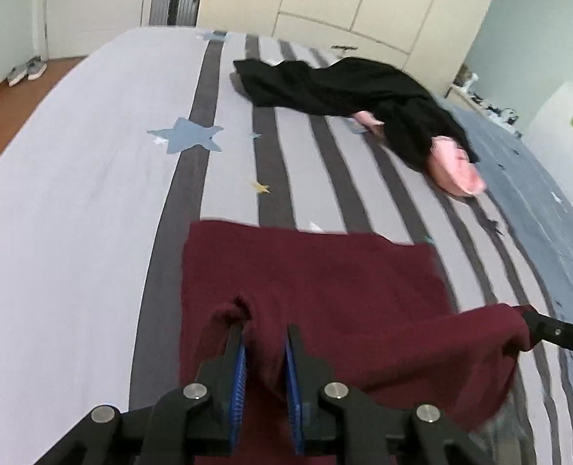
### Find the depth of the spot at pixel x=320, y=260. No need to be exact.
29 cm

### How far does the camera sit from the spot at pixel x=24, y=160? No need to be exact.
28 cm

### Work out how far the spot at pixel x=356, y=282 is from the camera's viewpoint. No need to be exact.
29 cm

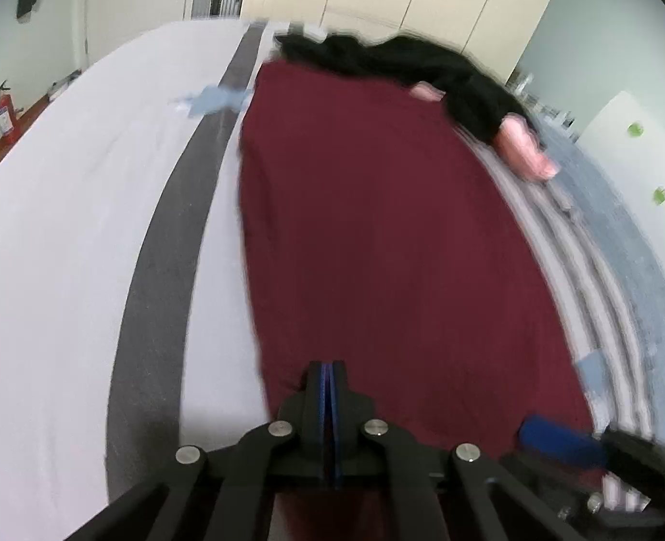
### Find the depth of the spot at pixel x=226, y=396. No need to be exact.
13 cm

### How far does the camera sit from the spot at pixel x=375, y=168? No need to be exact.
24 cm

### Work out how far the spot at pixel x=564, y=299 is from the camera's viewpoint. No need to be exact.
25 cm

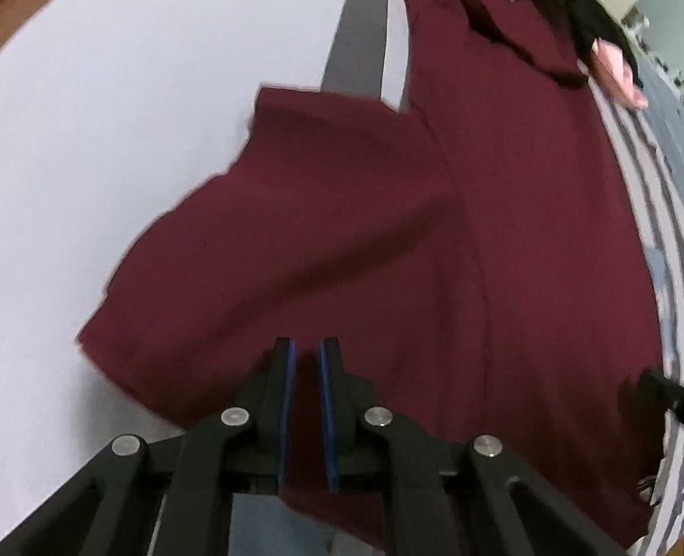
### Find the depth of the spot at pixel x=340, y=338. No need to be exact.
12 cm

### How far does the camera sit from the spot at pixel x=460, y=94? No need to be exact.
19 cm

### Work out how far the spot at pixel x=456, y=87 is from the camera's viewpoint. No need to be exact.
19 cm

